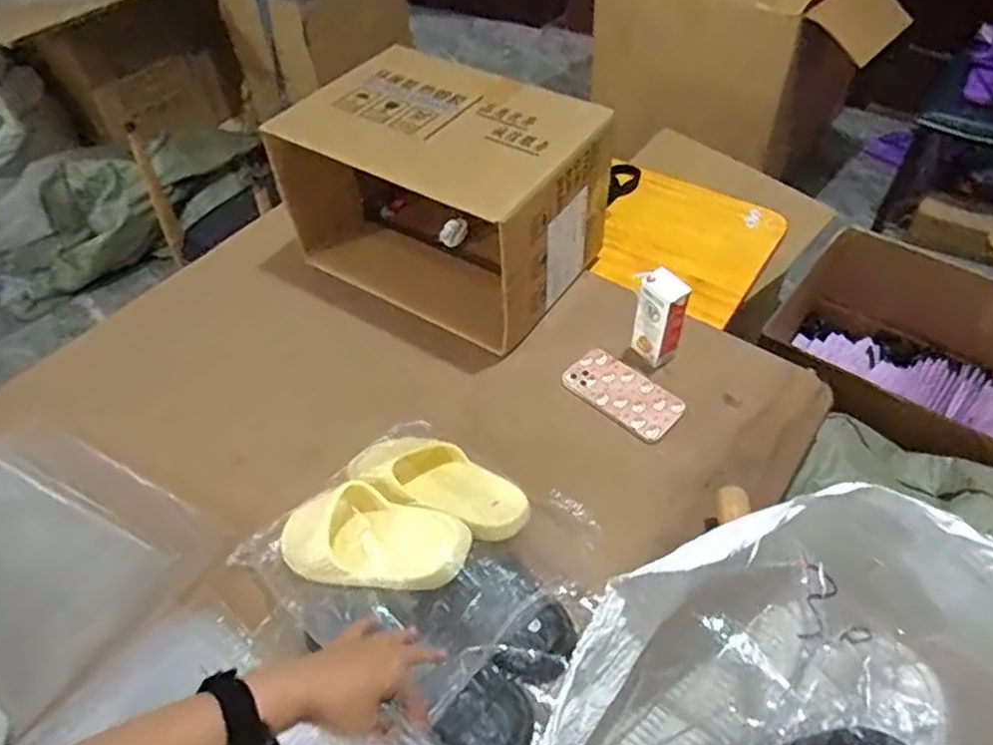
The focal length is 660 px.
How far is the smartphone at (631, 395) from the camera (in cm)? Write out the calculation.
Edges: (574, 362), (672, 427)
Real size across the line of sight ≈ 15.8 cm
Apparent size = sqrt((672 - 574)^2 + (427 - 362)^2) = 118 px
Distance = focal length * real size / apparent size = 660 * 15.8 / 118 = 88.4 cm
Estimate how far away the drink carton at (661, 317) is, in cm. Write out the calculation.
Edges: (668, 270), (647, 364)
Real size across the line of sight ≈ 13.1 cm
Apparent size = sqrt((668 - 647)^2 + (364 - 270)^2) = 96 px
Distance = focal length * real size / apparent size = 660 * 13.1 / 96 = 90.1 cm
